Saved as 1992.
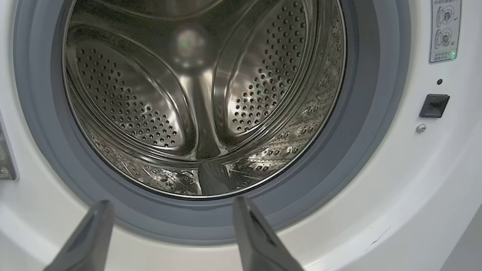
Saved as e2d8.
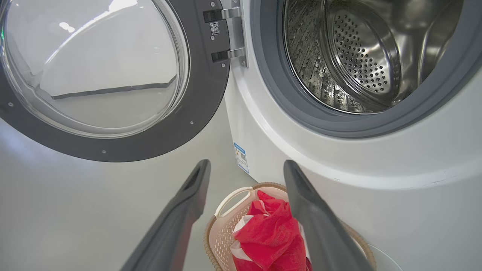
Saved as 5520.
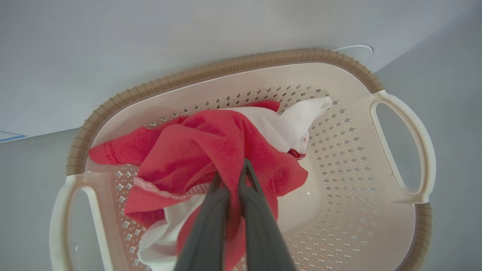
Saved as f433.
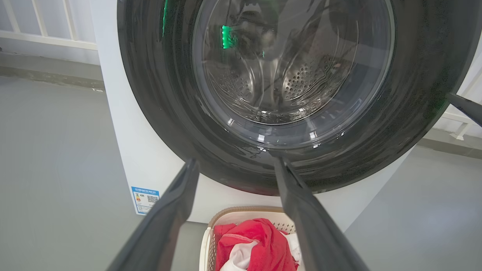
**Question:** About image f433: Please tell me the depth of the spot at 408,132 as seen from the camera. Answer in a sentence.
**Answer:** The distance from the camera to the spot at 408,132 is 28.7 cm.

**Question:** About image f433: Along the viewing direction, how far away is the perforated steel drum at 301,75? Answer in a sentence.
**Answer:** Along the camera's viewing axis, the perforated steel drum at 301,75 is 31.4 cm out.

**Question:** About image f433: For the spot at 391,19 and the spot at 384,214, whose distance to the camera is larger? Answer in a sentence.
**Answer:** Between the spot at 391,19 and the spot at 384,214, the more distant from the lens is the spot at 384,214.

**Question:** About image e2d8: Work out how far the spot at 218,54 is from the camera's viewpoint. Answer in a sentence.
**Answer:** The spot at 218,54 has a depth from the camera of 38.3 cm.

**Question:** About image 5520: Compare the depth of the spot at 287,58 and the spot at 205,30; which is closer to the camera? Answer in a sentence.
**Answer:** Checking the spot at 287,58 against the spot at 205,30, the one with less depth is the spot at 205,30.

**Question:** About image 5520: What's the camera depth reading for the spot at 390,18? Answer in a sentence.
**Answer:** The z-distance from the camera to the spot at 390,18 is 15.9 cm.

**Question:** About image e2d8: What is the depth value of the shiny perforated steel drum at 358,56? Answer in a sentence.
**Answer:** The shiny perforated steel drum at 358,56 appears at a camera distance of 50.3 cm.

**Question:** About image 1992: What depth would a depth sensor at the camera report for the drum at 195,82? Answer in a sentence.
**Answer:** The depth of the drum at 195,82 is 56.5 cm.

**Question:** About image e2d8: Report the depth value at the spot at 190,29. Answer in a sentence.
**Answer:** The spot at 190,29 is at a depth of 33.9 cm.

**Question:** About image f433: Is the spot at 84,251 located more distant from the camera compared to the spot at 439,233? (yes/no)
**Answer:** no

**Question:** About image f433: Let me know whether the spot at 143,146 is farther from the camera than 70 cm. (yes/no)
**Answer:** no

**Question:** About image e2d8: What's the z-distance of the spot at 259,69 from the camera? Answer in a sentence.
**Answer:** Along the camera's viewing axis, the spot at 259,69 is 37.9 cm out.

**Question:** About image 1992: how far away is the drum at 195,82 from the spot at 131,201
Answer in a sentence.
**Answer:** A straight line from the spot at 131,201 to the drum at 195,82 would be 32.0 cm long.

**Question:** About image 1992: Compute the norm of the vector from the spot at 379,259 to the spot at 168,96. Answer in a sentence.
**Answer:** As the crow flies, the spot at 379,259 to the spot at 168,96 is 41.7 cm.

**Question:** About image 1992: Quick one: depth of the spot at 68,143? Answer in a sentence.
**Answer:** The camera sees the spot at 68,143 at a depth of 23.8 cm.

